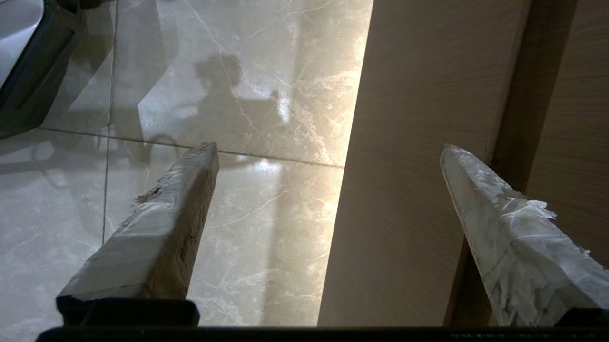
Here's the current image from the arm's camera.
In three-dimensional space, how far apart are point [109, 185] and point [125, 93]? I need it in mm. 171 millimeters
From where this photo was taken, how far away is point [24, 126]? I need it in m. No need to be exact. 0.43 meters
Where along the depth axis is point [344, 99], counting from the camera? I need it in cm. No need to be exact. 61 centimeters
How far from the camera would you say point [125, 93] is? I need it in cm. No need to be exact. 55 centimeters
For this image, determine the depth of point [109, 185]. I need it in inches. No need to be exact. 22 inches
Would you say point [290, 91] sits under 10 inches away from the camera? no
